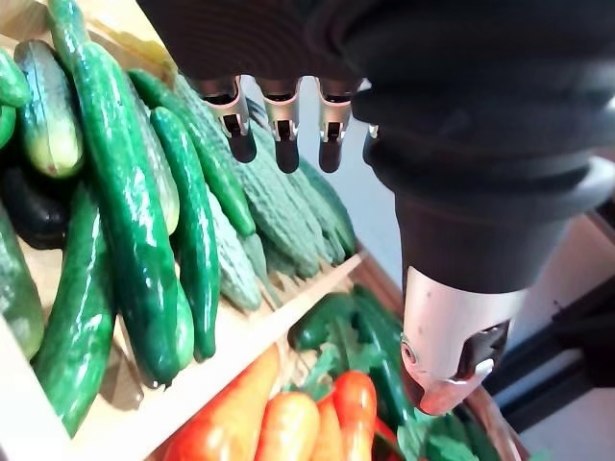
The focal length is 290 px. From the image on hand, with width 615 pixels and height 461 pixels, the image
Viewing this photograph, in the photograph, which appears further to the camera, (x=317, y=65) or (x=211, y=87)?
(x=211, y=87)

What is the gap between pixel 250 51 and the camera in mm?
81

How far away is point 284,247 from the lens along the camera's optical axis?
34.7 cm

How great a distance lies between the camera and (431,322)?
0.363ft

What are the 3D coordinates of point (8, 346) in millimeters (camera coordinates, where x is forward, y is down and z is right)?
(105, 39, -114)

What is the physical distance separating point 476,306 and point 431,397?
0.06 m

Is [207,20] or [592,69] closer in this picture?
[592,69]

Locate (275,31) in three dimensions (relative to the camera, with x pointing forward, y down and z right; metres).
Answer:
(0.073, -0.053, -0.010)

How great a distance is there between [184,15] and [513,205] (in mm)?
93

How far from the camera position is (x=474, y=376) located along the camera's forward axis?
0.387 ft

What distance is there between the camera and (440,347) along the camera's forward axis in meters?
0.12

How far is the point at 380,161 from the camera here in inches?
2.97

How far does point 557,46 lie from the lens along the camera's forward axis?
43 mm

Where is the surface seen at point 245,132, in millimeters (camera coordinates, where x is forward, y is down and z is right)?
(165, -61, -40)

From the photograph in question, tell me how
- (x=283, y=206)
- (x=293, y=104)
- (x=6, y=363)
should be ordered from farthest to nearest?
(x=283, y=206), (x=293, y=104), (x=6, y=363)

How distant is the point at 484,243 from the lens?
76 millimetres

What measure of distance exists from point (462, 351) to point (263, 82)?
5.34 inches

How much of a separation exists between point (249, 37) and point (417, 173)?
5.6cm

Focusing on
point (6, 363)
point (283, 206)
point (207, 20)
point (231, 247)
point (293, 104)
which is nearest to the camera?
point (207, 20)

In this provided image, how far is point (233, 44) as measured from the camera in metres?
0.08

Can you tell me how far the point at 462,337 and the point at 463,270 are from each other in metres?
0.04

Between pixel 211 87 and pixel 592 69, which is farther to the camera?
pixel 211 87
